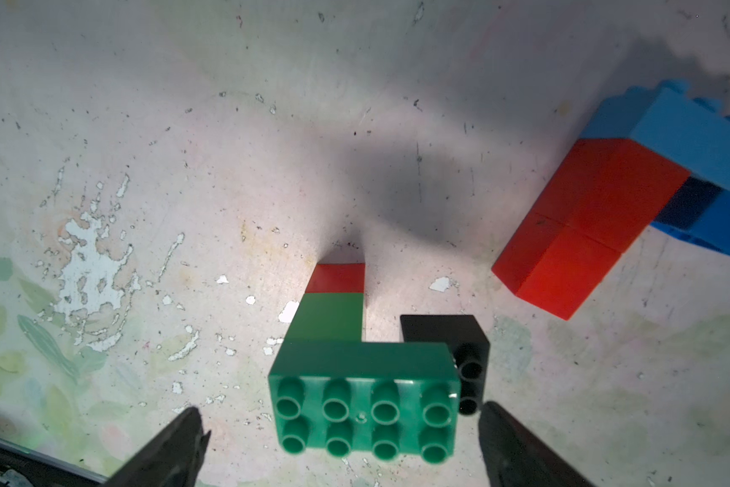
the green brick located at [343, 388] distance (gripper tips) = 1.9 cm
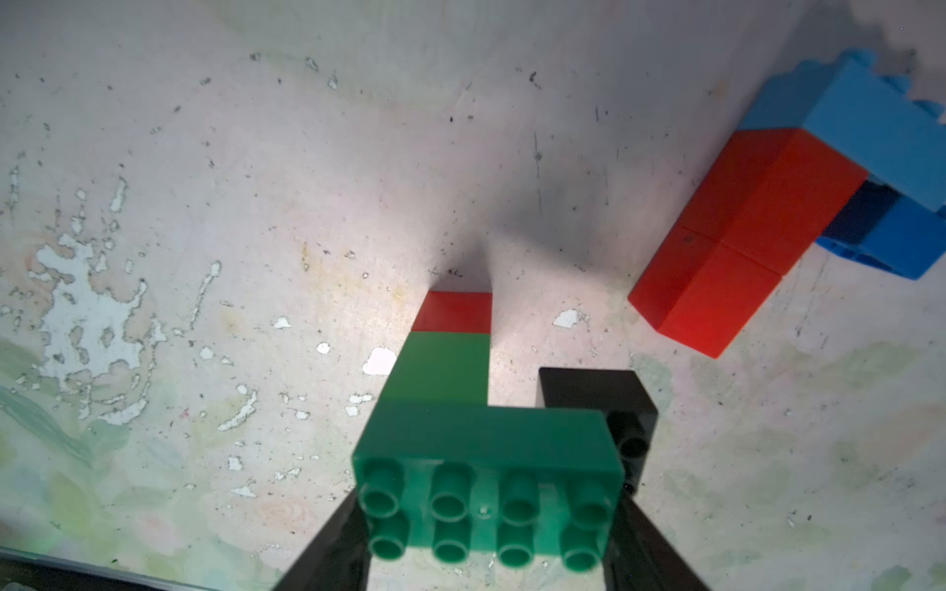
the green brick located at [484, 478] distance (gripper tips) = 2.9 cm
